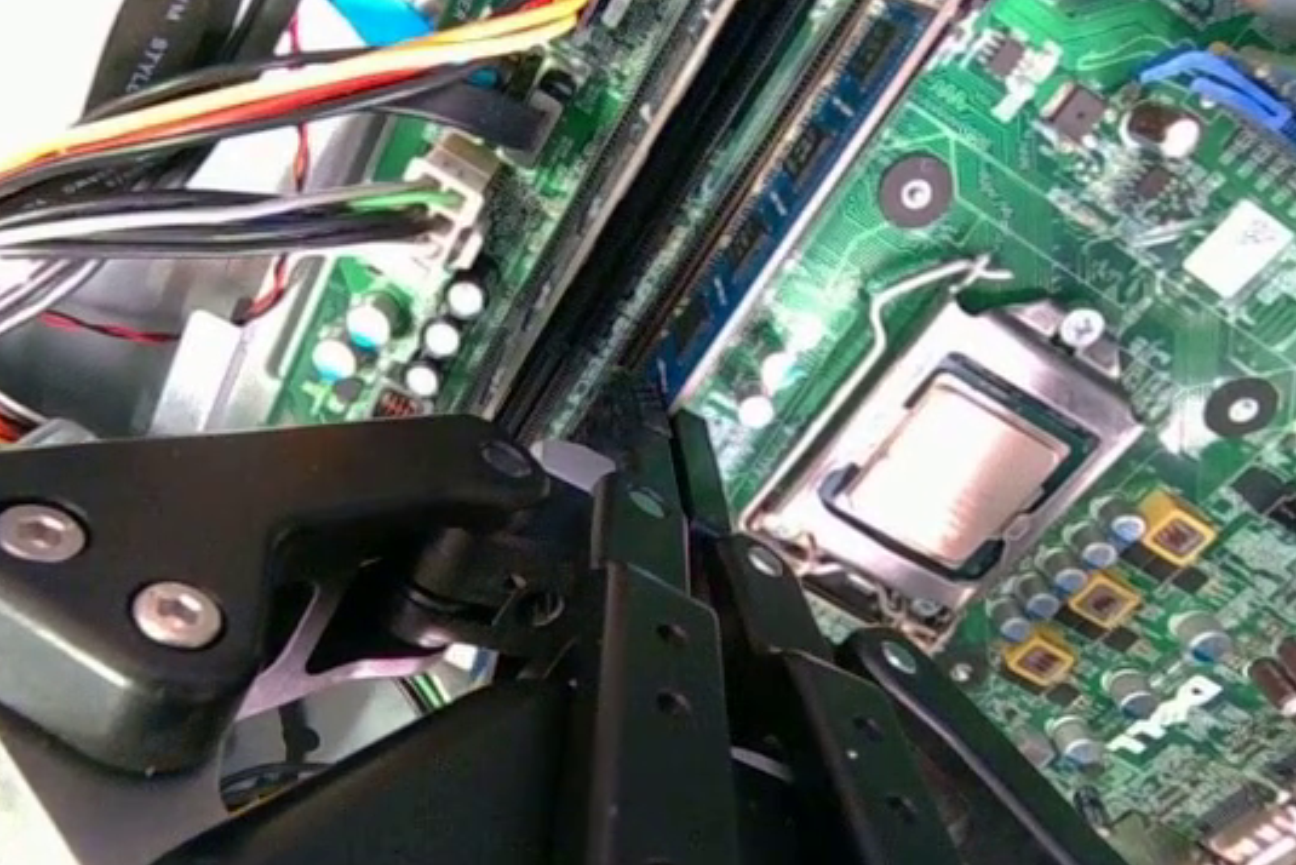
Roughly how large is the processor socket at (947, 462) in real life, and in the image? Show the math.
Real span ≈ 5.6 cm
Edges: (843, 567), (1059, 351)
Span in the image = √((1059 - 843)² + (567 - 351)²) = 305 px
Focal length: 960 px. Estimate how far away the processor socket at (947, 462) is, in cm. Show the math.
Depth = focal length · real span / span in the image = 960 · 5.6 / 305 = 17.6 cm
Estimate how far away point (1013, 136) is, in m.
0.152
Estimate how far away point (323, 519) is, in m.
0.094
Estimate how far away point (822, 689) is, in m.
0.101
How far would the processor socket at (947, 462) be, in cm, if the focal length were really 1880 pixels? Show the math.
Depth = focal length · real span / span in the image = 1880 · 5.6 / 305 = 34.5 cm
